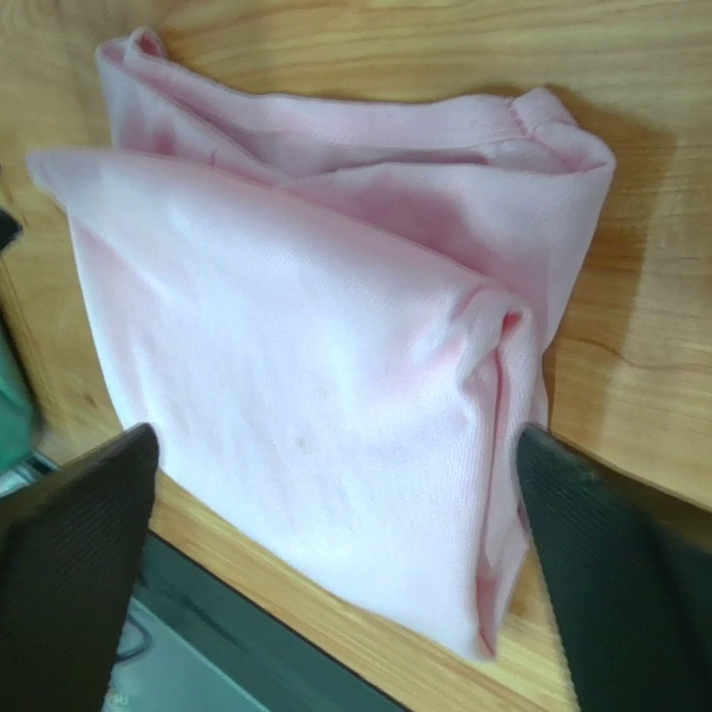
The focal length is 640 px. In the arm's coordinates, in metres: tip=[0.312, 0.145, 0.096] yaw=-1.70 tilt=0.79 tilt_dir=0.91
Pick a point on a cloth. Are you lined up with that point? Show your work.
Cloth: at (331, 245)
Spot straight below the gripper: (430, 366)
Gap right in the image ~ -0.038 m
Gap up in the image ~ 0.024 m
Image right, in the arm's axes = (cos(yaw), sin(yaw)) = (cos(-1.70), sin(-1.70)) = (-0.129, -0.992)
Image up, in the arm's axes = (-sin(yaw), cos(yaw)) = (0.992, -0.129)
Move = gap right * image right + gap up * image up = -0.038 * (-0.129, -0.992) + 0.024 * (0.992, -0.129) = (0.029, 0.035) m
Target = tip + move = (0.312, 0.145) + (0.029, 0.035) = (0.341, 0.180) m
Length of the move = sqrt(0.029**2 + 0.035**2) = 0.045 m
Lined up (within 0.02 m)? 0.045 >= 0.02, so no
